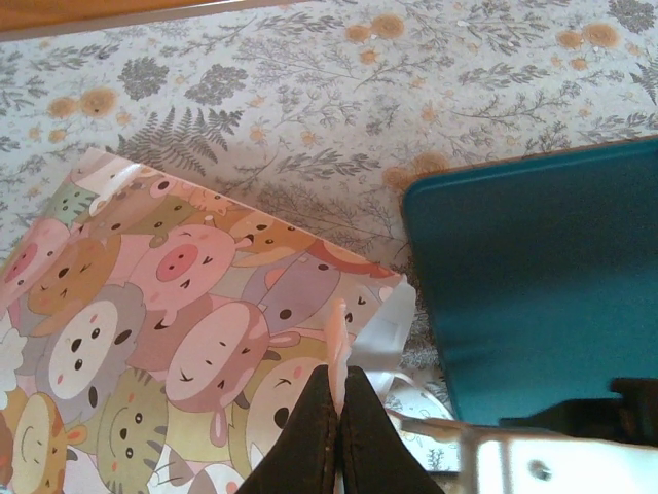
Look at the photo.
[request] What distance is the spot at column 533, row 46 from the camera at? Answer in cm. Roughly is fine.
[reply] 48 cm.
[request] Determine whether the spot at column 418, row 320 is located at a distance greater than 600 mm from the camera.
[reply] Nope.
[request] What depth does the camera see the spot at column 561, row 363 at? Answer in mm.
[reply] 354 mm.
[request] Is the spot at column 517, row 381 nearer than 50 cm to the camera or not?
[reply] Yep.
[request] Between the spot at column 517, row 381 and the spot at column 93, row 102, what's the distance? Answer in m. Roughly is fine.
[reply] 0.53 m.
